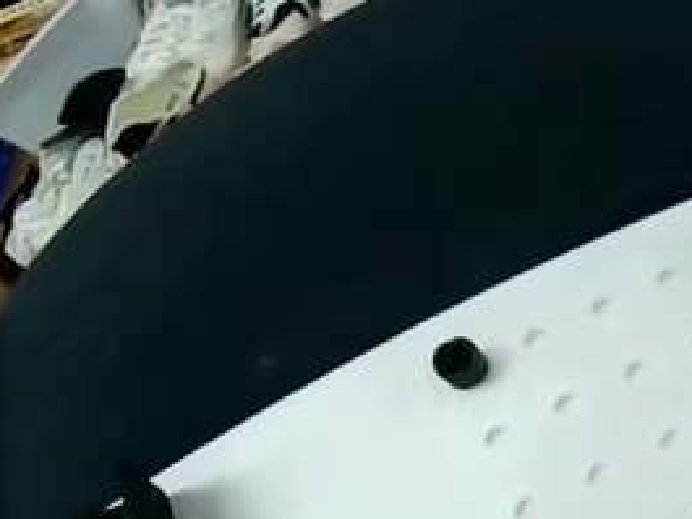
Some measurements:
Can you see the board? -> yes
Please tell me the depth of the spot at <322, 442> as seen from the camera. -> 6.1 inches
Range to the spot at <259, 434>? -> 6.6 inches
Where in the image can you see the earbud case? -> No earbud case in view, so I can't say.
